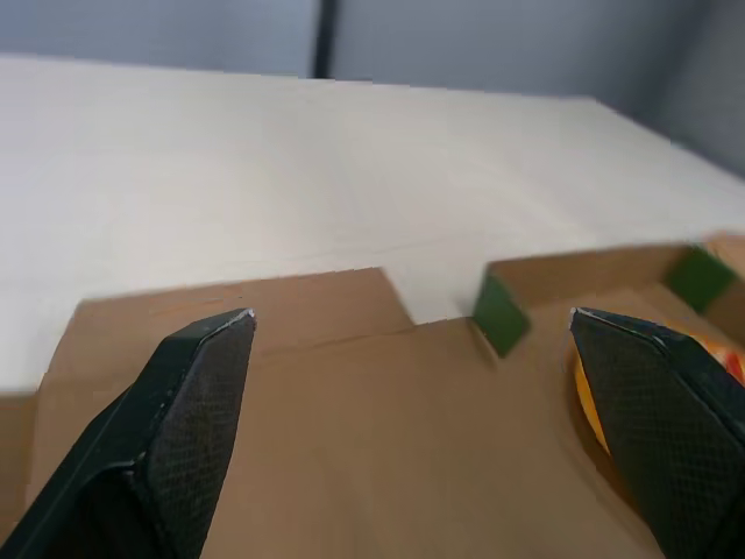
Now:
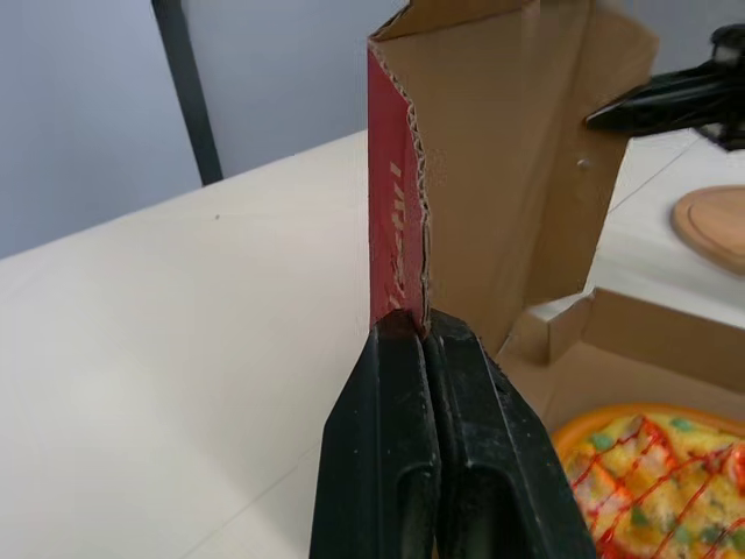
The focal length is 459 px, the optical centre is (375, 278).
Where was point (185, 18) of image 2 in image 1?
out of view
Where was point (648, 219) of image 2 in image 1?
[673, 235]
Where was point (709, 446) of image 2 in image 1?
hidden
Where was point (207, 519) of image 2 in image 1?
[218, 265]
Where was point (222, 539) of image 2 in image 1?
[224, 278]
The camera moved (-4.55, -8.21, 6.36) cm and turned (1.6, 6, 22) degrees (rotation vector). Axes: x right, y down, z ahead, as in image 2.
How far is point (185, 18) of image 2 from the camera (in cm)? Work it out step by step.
In image 1: out of view, so can't triangulate
Estimated depth ≈ 71.2 cm
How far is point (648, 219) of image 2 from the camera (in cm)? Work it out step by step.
In image 1: (673, 235)
Lens distortion: small
With the camera's turn undone = (673, 235) rotated by (-1.6, -6, -22) degrees = (576, 157)
Shift in x = 576 − 648 = -72 px
Pixels from centre = 576 − 375 = 201 px
Depth = (focal length × move right − pixels from centre × move ahead) ÷ shift = (459 × (-4.55) − 201 × 6.36) ÷ (-72) = (-2088.45 − 1278.36) ÷ (-72) = -3366.81 ÷ (-72) = 46.8 cm
